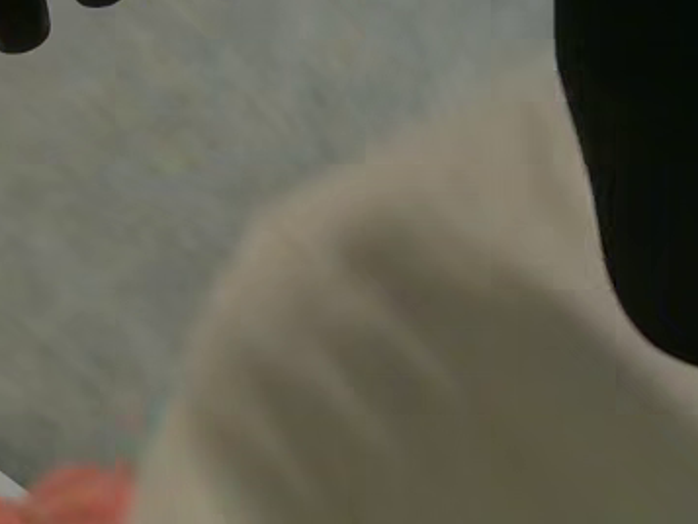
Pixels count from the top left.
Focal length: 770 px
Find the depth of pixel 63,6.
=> 0.490 m
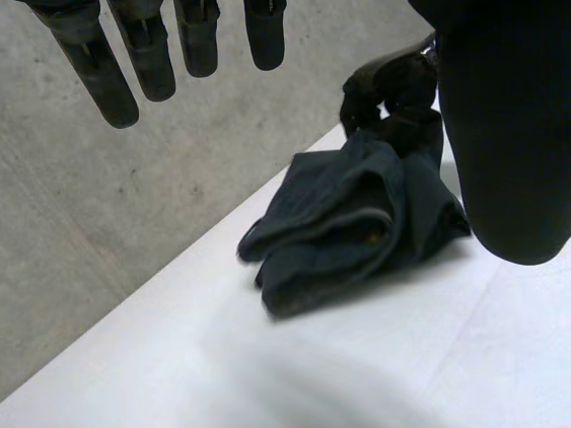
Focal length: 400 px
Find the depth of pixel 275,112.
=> 0.852 m
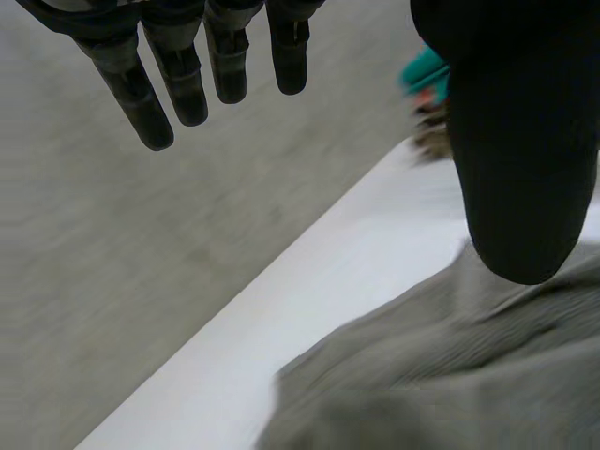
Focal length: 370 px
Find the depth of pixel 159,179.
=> 0.659 m
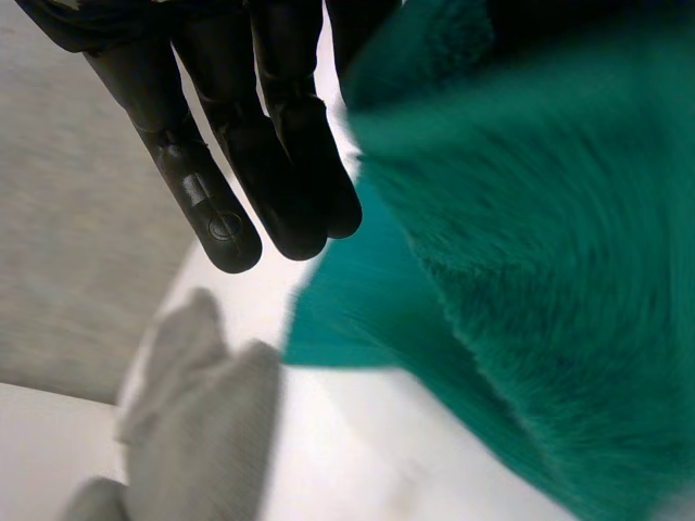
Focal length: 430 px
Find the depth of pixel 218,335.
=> 0.430 m
